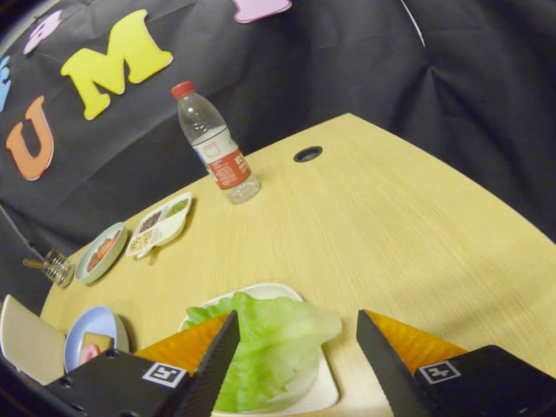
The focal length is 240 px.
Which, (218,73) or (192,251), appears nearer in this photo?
(192,251)

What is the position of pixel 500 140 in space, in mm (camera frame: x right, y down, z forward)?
(593, -215, 424)

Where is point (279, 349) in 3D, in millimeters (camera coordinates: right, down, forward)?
(-2, 116, 146)

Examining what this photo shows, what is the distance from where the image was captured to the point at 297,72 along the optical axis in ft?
1.975

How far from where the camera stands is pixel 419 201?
0.231 m

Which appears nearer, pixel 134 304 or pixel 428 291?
pixel 428 291

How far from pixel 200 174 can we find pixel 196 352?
2.311ft

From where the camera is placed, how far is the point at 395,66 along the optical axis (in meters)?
0.562

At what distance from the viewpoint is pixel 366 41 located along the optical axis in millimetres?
521

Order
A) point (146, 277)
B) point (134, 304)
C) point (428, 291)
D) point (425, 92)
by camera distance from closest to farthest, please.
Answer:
point (428, 291) → point (134, 304) → point (146, 277) → point (425, 92)

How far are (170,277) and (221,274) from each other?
9.7 centimetres

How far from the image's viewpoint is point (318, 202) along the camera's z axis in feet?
1.003

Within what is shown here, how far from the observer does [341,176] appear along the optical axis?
33.3cm

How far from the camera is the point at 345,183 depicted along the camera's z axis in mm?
315

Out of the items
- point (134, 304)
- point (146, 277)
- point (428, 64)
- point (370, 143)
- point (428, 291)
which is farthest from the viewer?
point (428, 64)

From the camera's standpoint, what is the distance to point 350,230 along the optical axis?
244mm

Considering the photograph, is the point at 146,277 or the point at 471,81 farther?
the point at 471,81

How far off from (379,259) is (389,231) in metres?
0.038

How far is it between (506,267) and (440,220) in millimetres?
89

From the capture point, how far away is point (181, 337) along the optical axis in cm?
10.3

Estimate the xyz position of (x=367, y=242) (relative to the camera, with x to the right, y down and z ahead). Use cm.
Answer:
(8.5, 3.8, 22.2)

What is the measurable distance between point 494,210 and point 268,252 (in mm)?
250

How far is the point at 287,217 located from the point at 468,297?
230 mm
